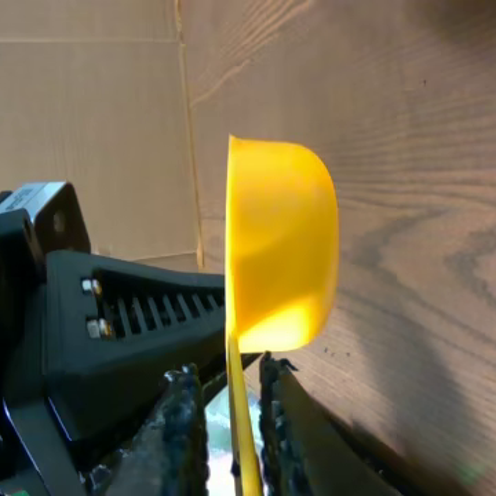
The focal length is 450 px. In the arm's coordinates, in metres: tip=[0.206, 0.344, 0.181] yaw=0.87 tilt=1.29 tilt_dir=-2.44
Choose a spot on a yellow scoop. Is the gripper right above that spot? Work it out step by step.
Yellow scoop: pixel (283, 226)
Spot straight below the gripper: right of the picture
Gap right in the picture: about -0.016 m
Gap up in the picture: about 0.035 m
Picture right, in the arm's axes = (cos(yaw), sin(yaw)) = (cos(0.87), sin(0.87)) = (0.645, 0.764)
Picture up, in the arm's axes = (-sin(yaw), cos(yaw)) = (-0.764, 0.645)
Move = gap right * picture right + gap up * picture up = -0.016 * (0.645, 0.764) + 0.035 * (-0.764, 0.645) = (-0.037, 0.010) m
Goal = tip + move = (0.206, 0.344) + (-0.037, 0.010) = (0.169, 0.354) m
Distance to move = sqrt((-0.037)^2 + 0.010^2) = 0.038 m
Lined up (within 0.02 m)? 0.038 >= 0.02, so no
